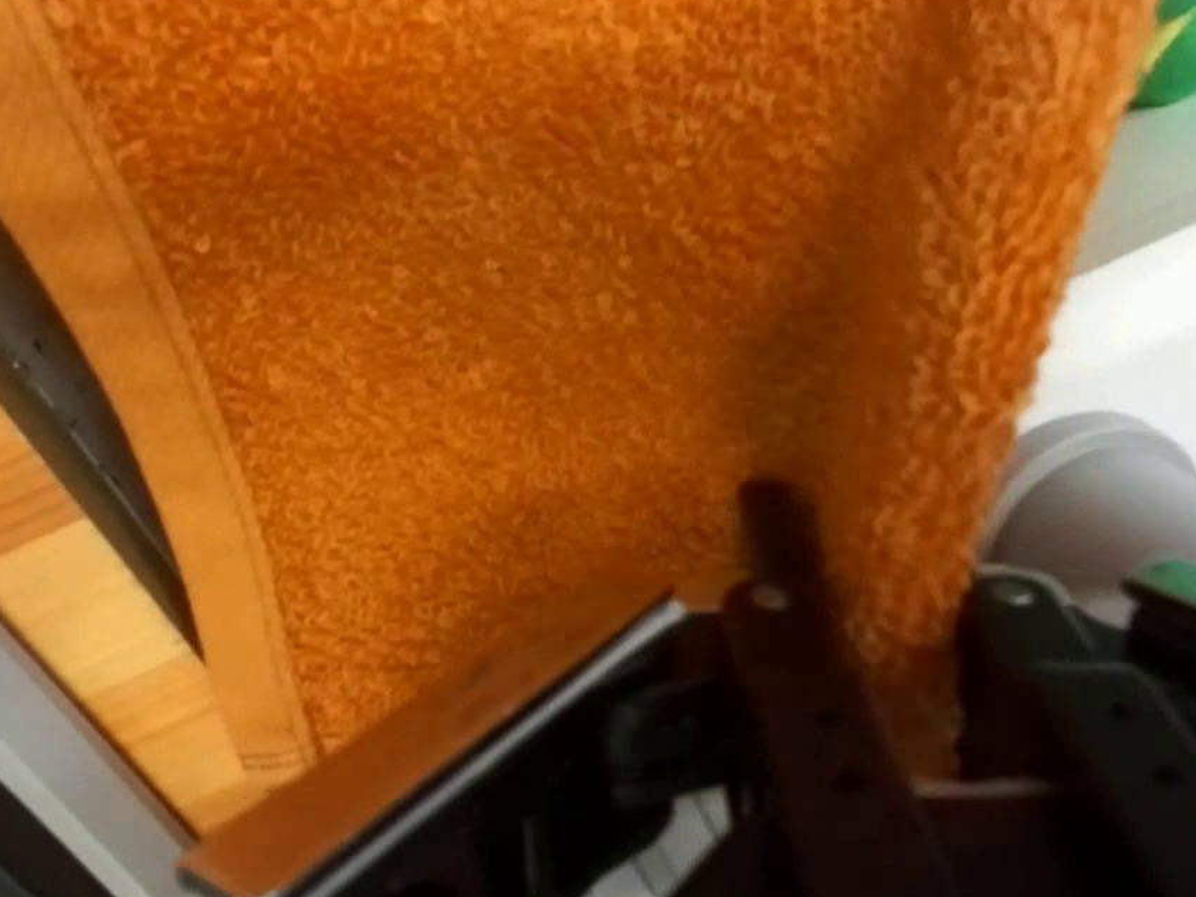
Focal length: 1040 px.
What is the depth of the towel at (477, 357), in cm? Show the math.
Physical size: about 12.6 cm
Edges: (90, 357), (1037, 357)
Apparent size = 1037 - 90 = 947 px
Depth = focal length * physical size / apparent size = 1040 * 12.6 / 947 = 13.8 cm
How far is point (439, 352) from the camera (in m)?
0.151
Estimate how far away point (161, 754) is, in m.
0.181
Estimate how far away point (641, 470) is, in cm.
16.2
